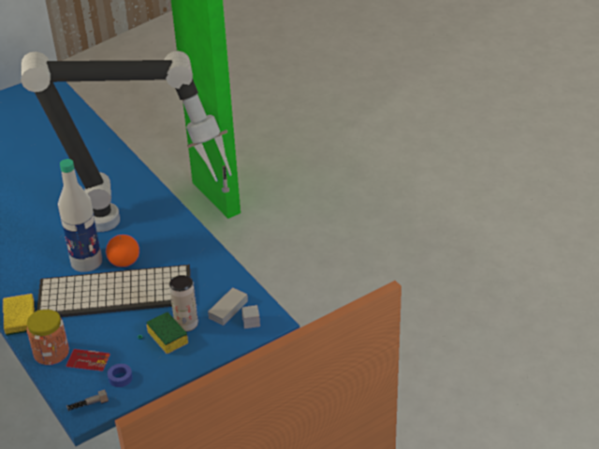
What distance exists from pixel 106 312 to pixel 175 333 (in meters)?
0.20

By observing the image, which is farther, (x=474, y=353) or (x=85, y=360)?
(x=474, y=353)

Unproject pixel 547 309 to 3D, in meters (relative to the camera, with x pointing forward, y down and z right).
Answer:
(3.838, 0.288, 0.845)

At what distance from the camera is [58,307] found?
2616 mm

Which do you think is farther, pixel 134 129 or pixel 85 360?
pixel 134 129

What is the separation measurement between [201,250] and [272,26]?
9.002 ft

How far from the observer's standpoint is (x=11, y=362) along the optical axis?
3728 mm

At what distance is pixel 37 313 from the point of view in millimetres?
2474

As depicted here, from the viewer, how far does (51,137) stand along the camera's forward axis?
3.17 meters

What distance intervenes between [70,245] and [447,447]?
1372mm

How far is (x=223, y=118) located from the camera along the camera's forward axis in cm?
396.7

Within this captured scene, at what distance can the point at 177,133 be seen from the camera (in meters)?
4.69

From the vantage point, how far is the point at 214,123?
9.146 feet

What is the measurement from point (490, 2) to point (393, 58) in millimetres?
694

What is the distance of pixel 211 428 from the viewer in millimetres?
2006

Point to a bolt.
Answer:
(90,400)

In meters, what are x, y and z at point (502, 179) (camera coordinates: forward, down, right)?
(4.390, -0.176, 0.788)

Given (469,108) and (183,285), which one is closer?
(183,285)

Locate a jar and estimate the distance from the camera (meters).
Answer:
(47, 337), 2.443 meters
